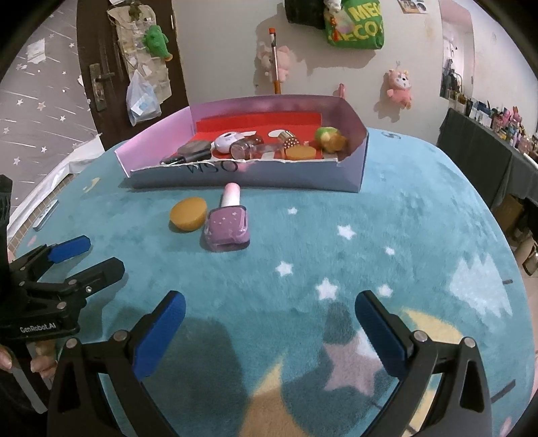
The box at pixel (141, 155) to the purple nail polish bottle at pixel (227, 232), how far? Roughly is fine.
It's about 24 cm.
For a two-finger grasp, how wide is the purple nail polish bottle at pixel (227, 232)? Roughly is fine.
3 cm, roughly.
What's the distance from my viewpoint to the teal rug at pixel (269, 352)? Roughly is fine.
The depth is 11 cm.
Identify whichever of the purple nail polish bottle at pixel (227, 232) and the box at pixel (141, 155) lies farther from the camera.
The box lies farther out.
